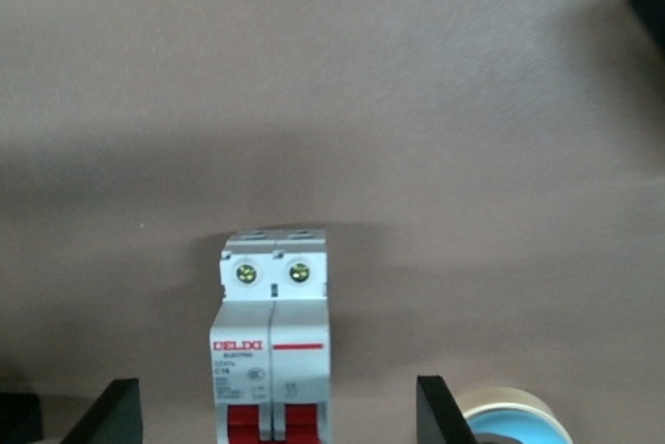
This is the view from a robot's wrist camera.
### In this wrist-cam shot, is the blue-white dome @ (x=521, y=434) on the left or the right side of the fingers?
right

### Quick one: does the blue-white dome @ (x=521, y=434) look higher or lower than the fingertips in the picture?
Lower

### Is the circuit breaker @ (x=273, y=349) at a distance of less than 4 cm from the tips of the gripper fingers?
Yep

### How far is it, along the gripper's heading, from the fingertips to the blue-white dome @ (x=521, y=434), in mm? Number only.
32

